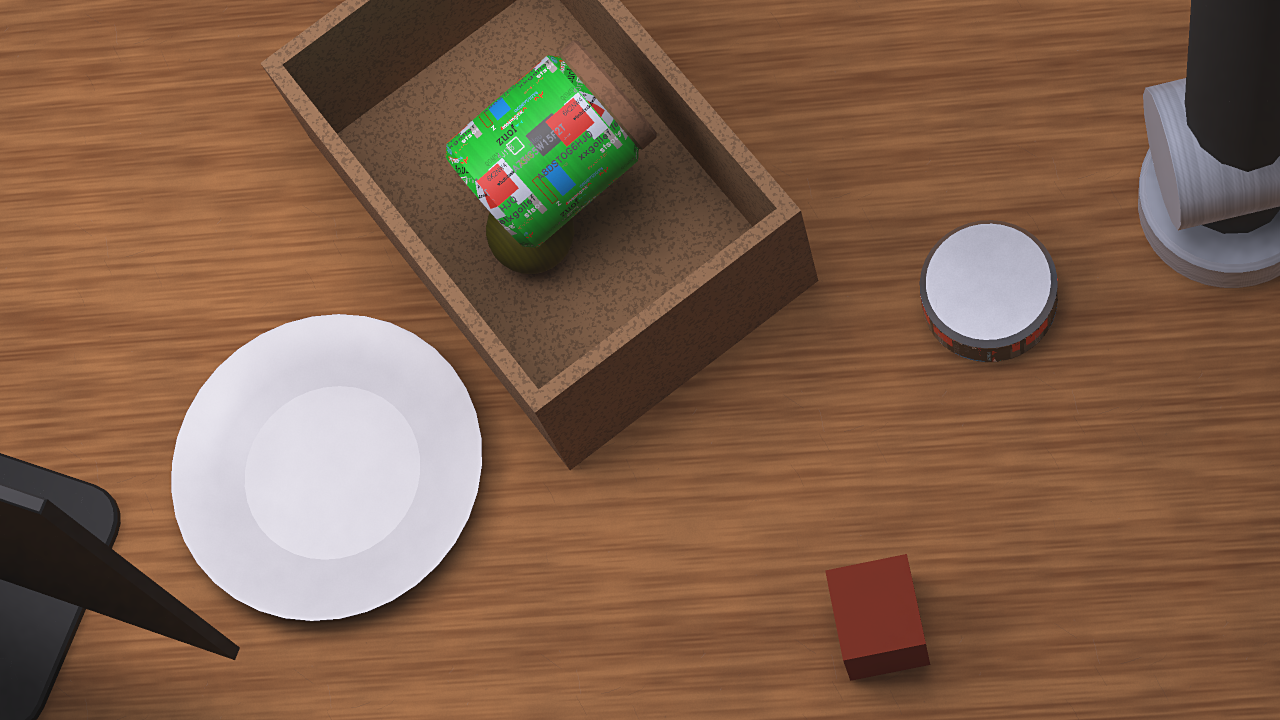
Operator: Tell me how far into the scene the surface at <597, 646> sits, measured from the camera.
(a) 1.7 m
(b) 0.9 m
(c) 0.2 m
(d) 0.5 m
Robot: (a)
Operator: 0.8 m: is the plate at pixel <326, 467> farther than that from the camera?
(a) No
(b) Yes
Robot: (b)
Operator: Quick one: depth of the can at pixel <989, 291>?
(a) 0.8 m
(b) 1.7 m
Robot: (b)
Operator: The block at pixel <877, 617> — depth?
(a) 1.6 m
(b) 2.8 m
(c) 4.9 m
Robot: (a)
Operator: Between the surface at <98, 223> and the surface at <1270, 99>, which is further from where the shot was taken?
(a) the surface at <98, 223>
(b) the surface at <1270, 99>
Robot: (a)
